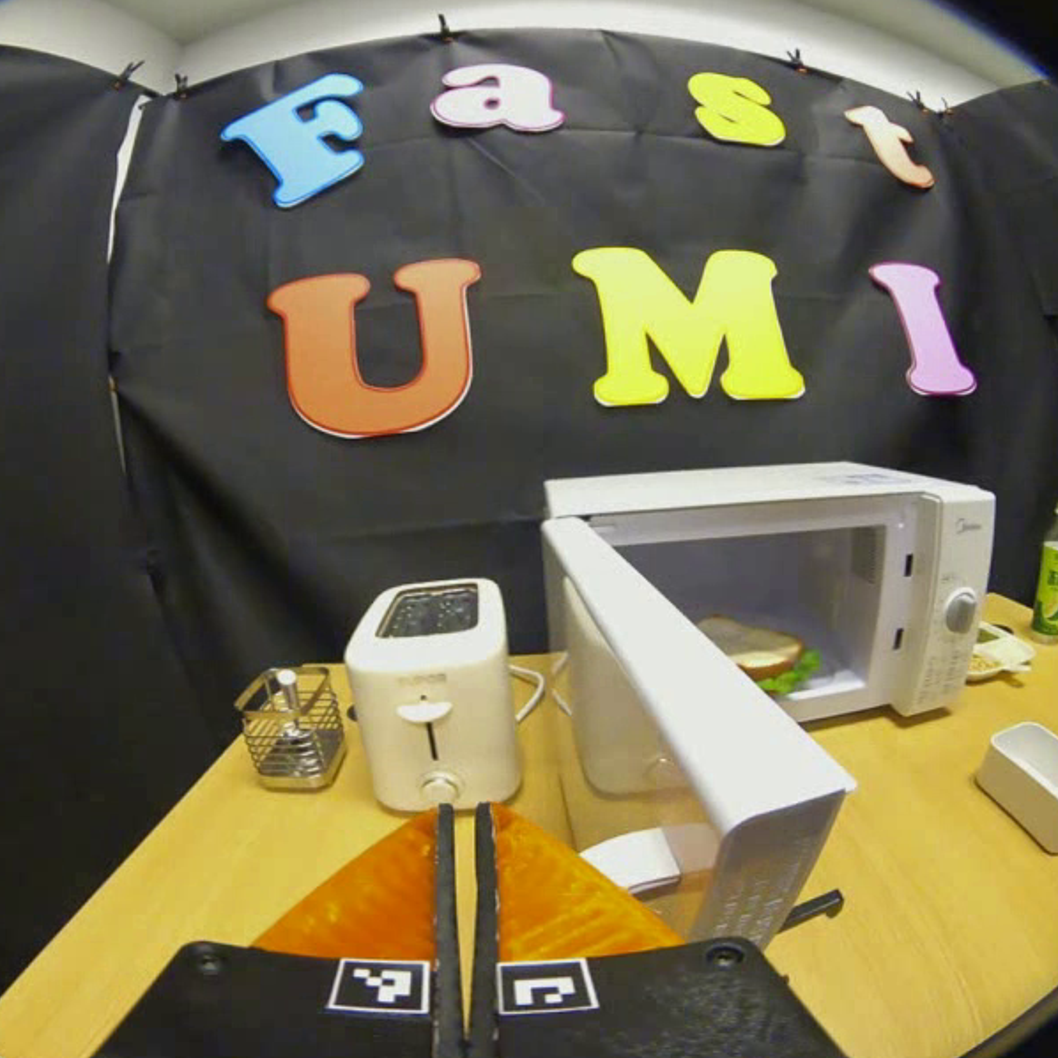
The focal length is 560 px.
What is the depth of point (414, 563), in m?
0.756
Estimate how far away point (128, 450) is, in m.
0.675
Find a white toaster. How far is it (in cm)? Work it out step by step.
Position in the image: (427, 651)
Endpoints: (355, 704), (509, 688)
Apparent size = √((509 - 355)² + (704 - 688)²) = 155 px
Real size ≈ 10.8 cm
Depth = focal length · real size / apparent size = 560 · 10.8 / 155 = 39.0 cm
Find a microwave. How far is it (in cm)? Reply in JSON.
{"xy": [828, 554], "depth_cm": 47.2}
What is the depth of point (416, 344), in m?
0.708
